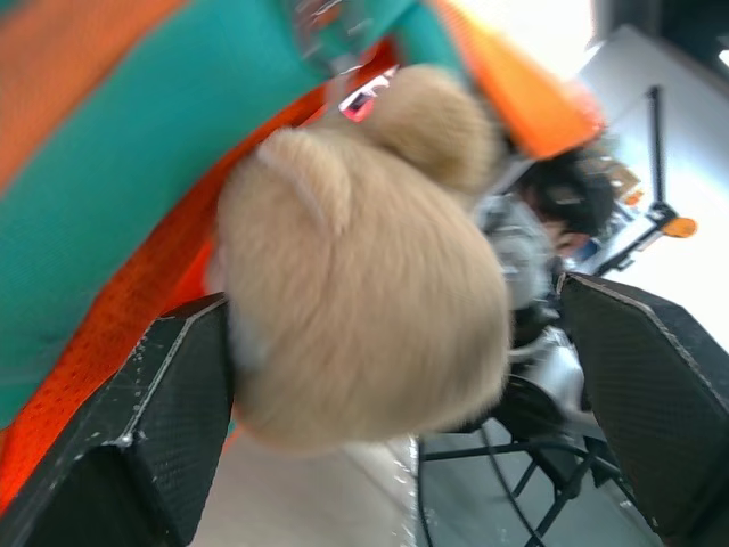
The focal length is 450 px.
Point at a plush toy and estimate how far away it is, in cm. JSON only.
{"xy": [365, 275], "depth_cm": 8.3}
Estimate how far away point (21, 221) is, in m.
0.071
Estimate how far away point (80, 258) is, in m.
0.079
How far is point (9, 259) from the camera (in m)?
0.072
